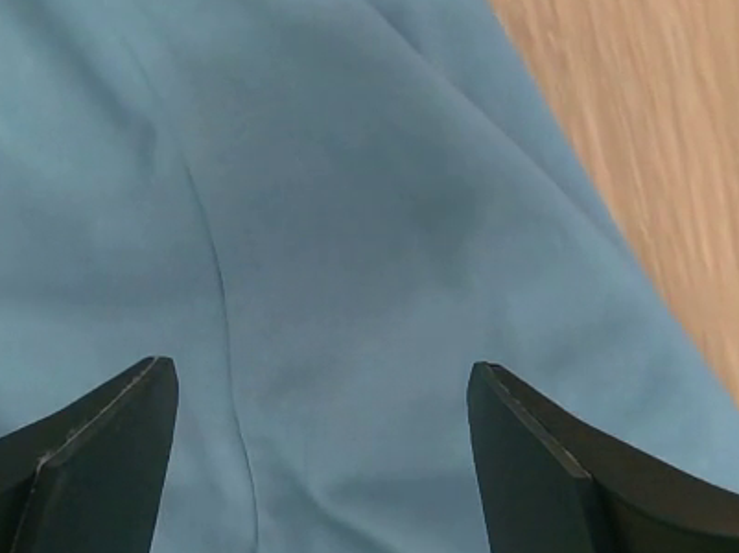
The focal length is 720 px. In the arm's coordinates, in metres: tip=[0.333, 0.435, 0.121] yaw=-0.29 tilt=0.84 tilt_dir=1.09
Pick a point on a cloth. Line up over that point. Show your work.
Cloth: pixel (199, 107)
Going straight down, the gripper lands at: (262, 329)
Offset right in the picture: about -0.021 m
Offset up in the picture: about 0.072 m
Picture right, in the arm's axes = (cos(yaw), sin(yaw)) = (cos(-0.29), sin(-0.29)) = (0.958, -0.286)
Picture up, in the arm's axes = (-sin(yaw), cos(yaw)) = (0.286, 0.958)
Move = offset right * picture right + offset up * picture up = -0.021 * (0.958, -0.286) + 0.072 * (0.286, 0.958) = (0.000, 0.075) m
New position = tip + move = (0.333, 0.435) + (0.000, 0.075) = (0.333, 0.510) m
Distance to move = sqrt(0.000^2 + 0.075^2) = 0.075 m
Already lined up (within 0.02 m)? 0.075 >= 0.02, so no
